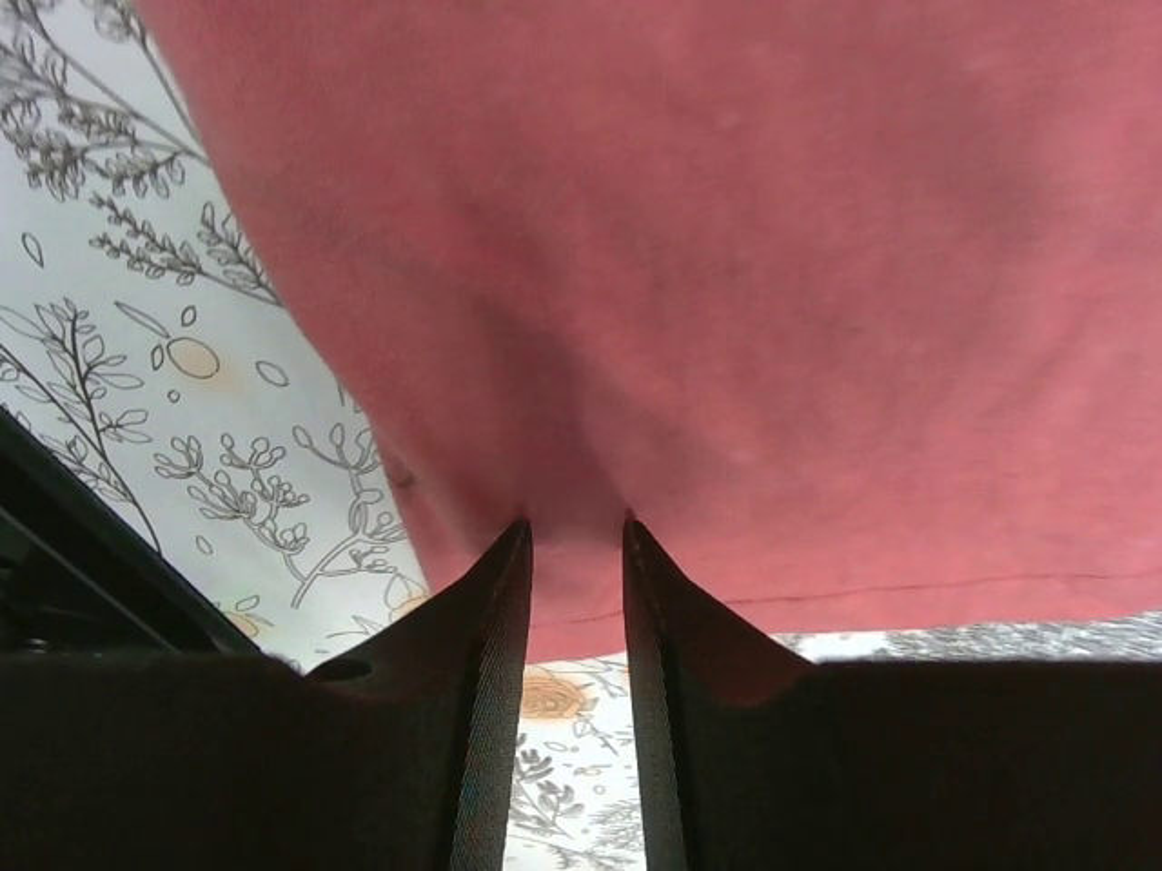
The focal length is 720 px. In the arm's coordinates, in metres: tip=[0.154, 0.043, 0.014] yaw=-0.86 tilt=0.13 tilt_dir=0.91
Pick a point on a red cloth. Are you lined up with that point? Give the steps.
Red cloth: pixel (785, 276)
Going straight down, the gripper lands at: (575, 523)
Error right in the picture ≈ 0.033 m
Error up in the picture ≈ 0.060 m
Picture right, in the arm's axes = (cos(yaw), sin(yaw)) = (cos(-0.86), sin(-0.86)) = (0.652, -0.758)
Picture up, in the arm's axes = (-sin(yaw), cos(yaw)) = (0.758, 0.652)
Move = error right · picture right + error up · picture up = 0.033 · (0.652, -0.758) + 0.060 · (0.758, 0.652) = (0.067, 0.014) m
Target = tip + move = (0.154, 0.043) + (0.067, 0.014) = (0.221, 0.057) m
Length of the move = √(0.067² + 0.014²) = 0.068 m
Lined up (within 0.02 m)? 0.068 ≥ 0.02, so no
